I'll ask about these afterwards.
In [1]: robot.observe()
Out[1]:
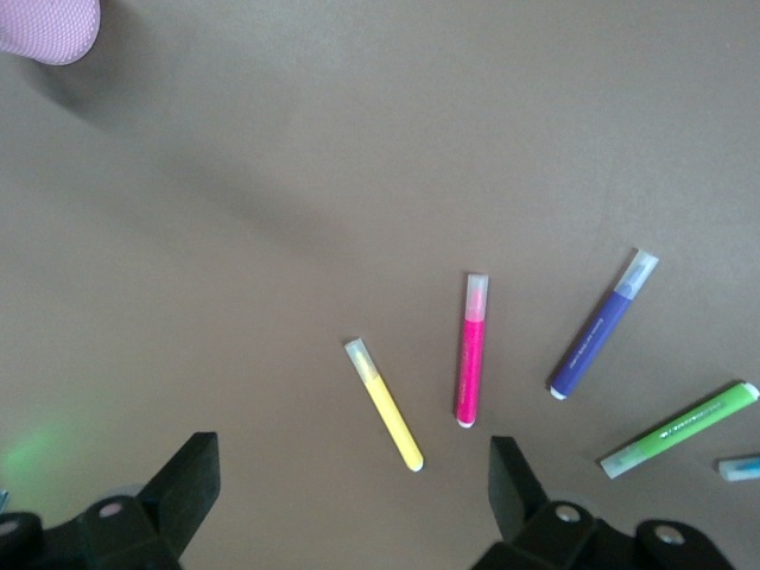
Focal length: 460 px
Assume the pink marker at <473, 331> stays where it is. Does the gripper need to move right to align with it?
Yep.
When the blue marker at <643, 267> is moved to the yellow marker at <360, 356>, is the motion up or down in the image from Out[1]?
Down.
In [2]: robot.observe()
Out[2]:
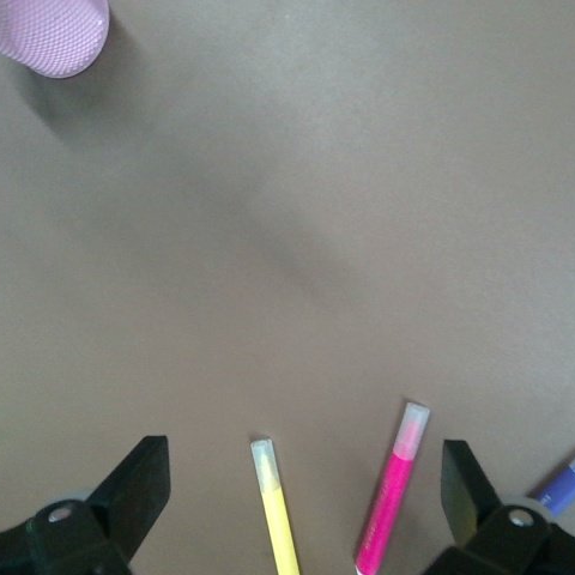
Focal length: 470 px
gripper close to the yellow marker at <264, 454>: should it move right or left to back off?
Right.
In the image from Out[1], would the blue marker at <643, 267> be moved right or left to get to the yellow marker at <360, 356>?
Left.
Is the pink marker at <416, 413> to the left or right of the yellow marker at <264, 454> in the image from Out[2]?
Right.
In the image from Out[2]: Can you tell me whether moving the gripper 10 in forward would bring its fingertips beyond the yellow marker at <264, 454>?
Yep.
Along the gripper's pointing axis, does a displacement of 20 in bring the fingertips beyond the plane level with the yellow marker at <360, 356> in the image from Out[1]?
Yep.
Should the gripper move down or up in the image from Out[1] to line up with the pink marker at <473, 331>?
Up.
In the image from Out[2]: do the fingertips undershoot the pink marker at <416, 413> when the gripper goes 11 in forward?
Nope.
